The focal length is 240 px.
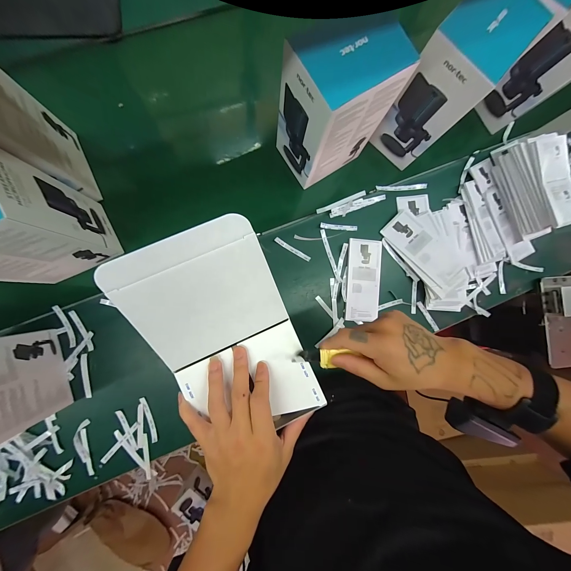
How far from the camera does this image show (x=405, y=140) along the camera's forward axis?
0.491 metres

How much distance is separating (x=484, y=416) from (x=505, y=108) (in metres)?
0.655

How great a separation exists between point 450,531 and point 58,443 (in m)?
0.639

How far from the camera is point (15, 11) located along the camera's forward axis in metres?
0.492

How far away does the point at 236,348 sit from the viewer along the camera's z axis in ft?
0.923

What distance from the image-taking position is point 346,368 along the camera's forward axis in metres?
0.272

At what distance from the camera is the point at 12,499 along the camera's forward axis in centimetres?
45.4

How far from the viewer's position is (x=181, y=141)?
1.296m

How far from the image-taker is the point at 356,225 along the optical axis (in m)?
0.539

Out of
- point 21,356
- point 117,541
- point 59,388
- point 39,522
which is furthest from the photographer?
point 117,541

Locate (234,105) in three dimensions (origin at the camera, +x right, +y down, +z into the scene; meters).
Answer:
(-0.277, -0.974, 1.313)

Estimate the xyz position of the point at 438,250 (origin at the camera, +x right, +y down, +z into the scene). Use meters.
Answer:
(0.335, -0.077, 0.530)

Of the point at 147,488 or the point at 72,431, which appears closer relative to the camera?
the point at 72,431

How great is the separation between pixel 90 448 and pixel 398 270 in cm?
72.8

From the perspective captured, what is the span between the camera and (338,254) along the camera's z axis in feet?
1.760

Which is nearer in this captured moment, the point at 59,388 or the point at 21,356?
the point at 21,356

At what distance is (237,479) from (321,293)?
36.1 centimetres

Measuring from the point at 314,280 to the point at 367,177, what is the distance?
34.4 centimetres

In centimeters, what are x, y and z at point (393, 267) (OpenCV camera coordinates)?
(24.3, -4.0, 54.7)

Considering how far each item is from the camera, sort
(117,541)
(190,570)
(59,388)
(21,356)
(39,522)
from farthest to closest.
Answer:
(117,541) > (39,522) > (59,388) > (21,356) > (190,570)

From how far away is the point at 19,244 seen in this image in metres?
0.323

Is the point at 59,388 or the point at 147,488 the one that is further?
the point at 147,488

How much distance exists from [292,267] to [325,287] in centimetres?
8.5
